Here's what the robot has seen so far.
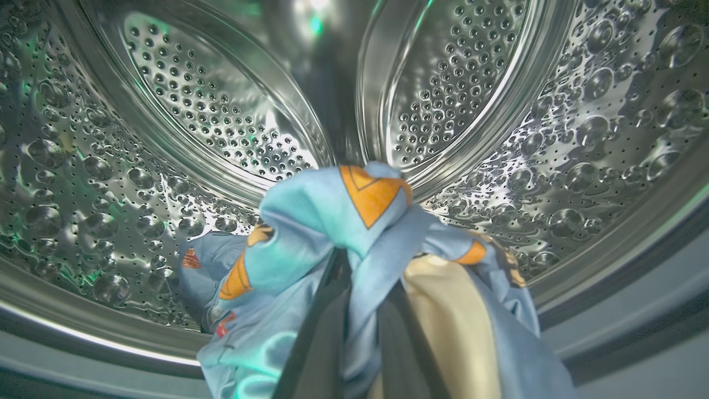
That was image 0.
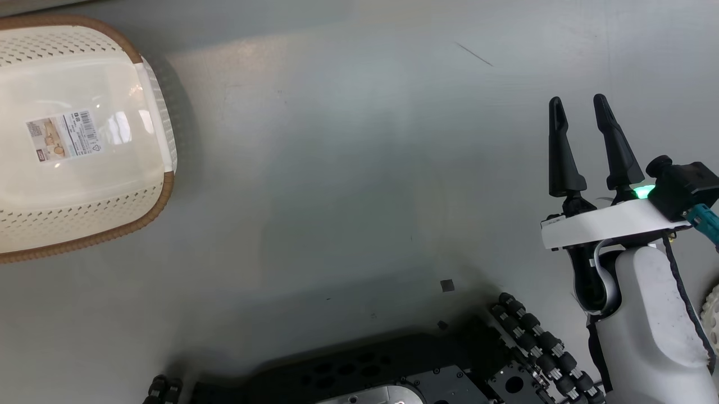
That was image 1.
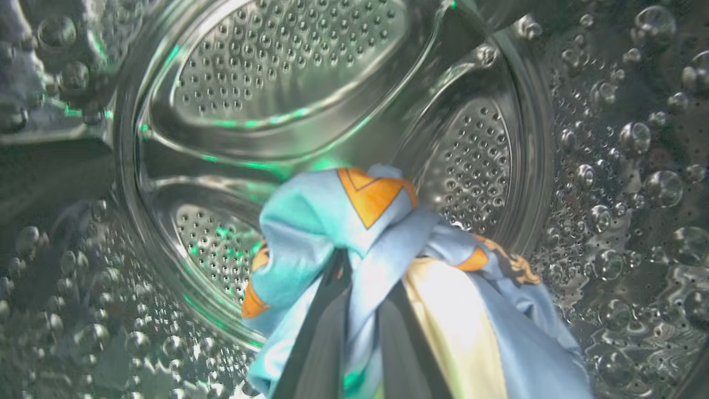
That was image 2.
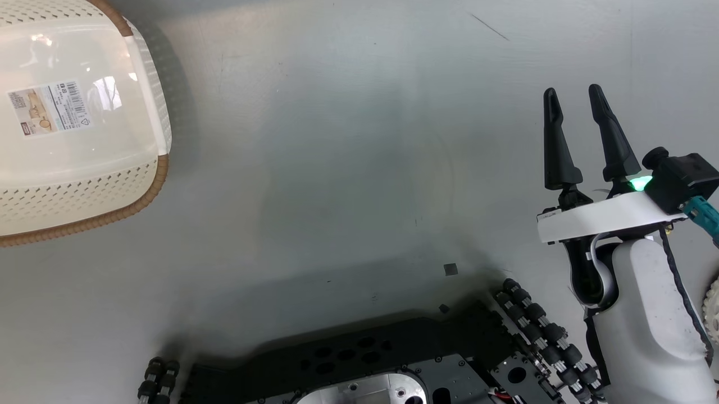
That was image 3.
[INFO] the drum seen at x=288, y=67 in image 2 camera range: 0.313 metres
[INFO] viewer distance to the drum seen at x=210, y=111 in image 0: 0.356 metres
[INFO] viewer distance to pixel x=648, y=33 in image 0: 0.184 metres
